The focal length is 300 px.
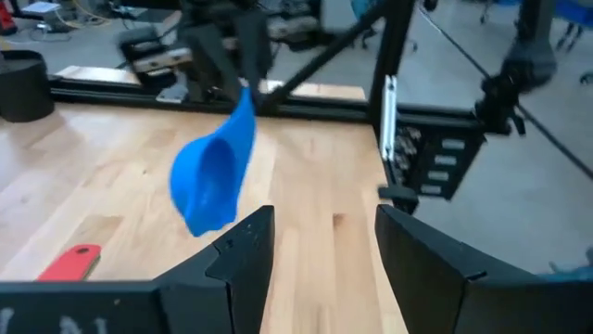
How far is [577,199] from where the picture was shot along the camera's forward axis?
181.8 cm

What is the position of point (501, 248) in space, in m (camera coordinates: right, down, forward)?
(1.020, 0.393, 1.492)

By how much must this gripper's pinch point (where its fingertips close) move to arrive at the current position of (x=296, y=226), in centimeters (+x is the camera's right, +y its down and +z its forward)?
(-1.4, 5.7, 29.4)

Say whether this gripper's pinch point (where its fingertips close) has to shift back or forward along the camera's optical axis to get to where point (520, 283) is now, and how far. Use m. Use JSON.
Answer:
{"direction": "back", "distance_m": 0.063}

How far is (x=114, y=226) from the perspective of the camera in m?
0.384

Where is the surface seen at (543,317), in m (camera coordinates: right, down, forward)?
(0.034, 0.021, 0.041)

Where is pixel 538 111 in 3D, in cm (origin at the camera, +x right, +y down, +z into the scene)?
(218.6, -52.8, 269.9)

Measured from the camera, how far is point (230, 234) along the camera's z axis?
0.264 feet

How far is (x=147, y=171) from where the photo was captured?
471 millimetres

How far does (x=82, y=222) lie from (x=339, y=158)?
391mm

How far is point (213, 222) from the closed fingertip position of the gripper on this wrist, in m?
0.076

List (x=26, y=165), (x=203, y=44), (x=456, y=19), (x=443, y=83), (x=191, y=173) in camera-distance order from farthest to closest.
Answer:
(x=456, y=19)
(x=443, y=83)
(x=26, y=165)
(x=203, y=44)
(x=191, y=173)

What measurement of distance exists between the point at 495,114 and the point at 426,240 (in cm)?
64.2

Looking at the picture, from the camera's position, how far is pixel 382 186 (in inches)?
18.65

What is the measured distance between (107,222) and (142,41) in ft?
0.816

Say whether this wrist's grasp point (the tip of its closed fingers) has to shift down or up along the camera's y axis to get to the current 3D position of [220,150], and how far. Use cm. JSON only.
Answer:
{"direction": "up", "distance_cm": 2.9}

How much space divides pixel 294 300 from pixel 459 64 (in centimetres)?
395.0

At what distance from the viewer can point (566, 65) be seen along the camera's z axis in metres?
3.695

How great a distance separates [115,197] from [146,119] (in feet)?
0.717

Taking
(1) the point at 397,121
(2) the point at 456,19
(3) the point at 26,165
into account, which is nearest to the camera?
(3) the point at 26,165

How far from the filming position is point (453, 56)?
373.2 cm

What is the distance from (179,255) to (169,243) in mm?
24

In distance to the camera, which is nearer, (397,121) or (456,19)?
(397,121)

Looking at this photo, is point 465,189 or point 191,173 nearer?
point 191,173

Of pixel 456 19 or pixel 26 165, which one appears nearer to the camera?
pixel 26 165

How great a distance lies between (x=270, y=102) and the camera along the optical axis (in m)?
0.596

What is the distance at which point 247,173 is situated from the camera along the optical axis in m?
0.480
